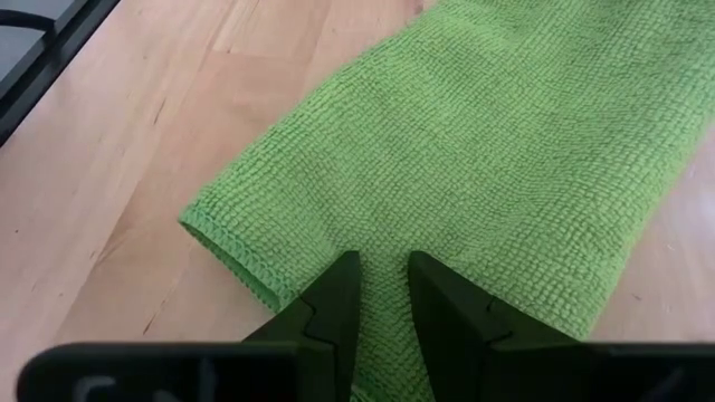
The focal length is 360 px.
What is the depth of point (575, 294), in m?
0.094
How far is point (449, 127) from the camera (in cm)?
12.6
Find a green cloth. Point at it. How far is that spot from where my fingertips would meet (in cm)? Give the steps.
Where the fingertips would meet: pixel (389, 265), depth ≈ 10.9 cm
Green cloth: pixel (487, 149), depth ≈ 12.4 cm
Ahead = object depth - fingertip depth = 12.4 - 10.9 = 1.5 cm
Right of the fingertips ≈ 3.5 cm
Down from the fingertips ≈ -3.7 cm
Total distance = √(ahead² + right² + down²) = √(1.5² + 3.5² + (-3.7)²) = 5.3 cm
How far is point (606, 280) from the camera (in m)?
0.097
